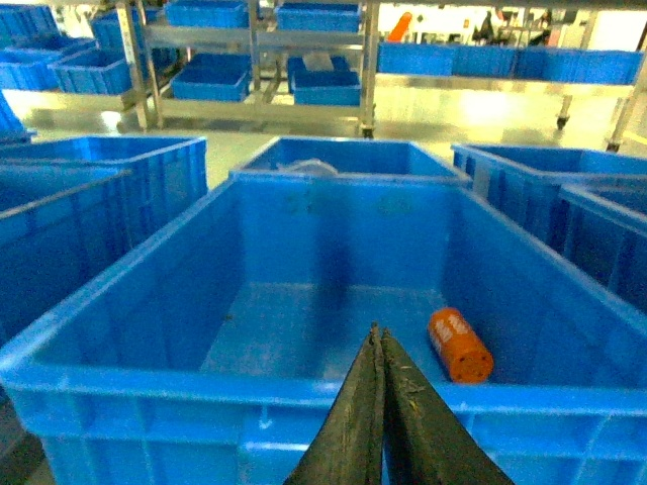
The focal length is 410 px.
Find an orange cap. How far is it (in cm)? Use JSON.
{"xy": [459, 344], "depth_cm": 40.1}
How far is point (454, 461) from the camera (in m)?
0.061
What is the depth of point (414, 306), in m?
0.558
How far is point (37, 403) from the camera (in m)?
0.173
